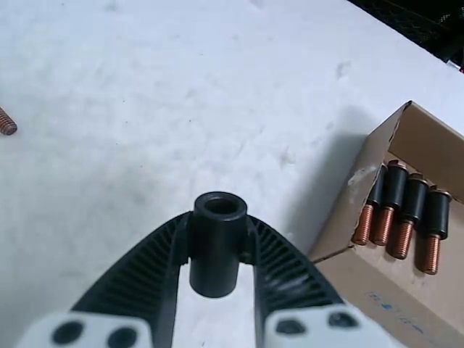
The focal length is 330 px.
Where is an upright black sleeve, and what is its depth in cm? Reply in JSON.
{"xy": [216, 247], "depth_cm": 12.1}
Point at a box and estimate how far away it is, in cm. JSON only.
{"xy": [377, 291], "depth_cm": 19.1}
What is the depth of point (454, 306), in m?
0.235
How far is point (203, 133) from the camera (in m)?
0.248
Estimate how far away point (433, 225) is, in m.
0.246
